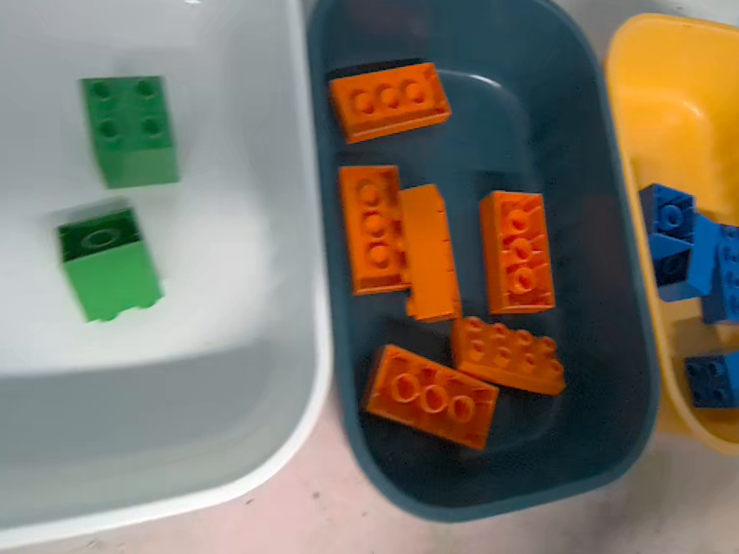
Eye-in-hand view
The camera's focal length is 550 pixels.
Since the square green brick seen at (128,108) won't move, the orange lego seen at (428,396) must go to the left in the image to meet it.
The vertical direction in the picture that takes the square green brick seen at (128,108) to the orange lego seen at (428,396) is down.
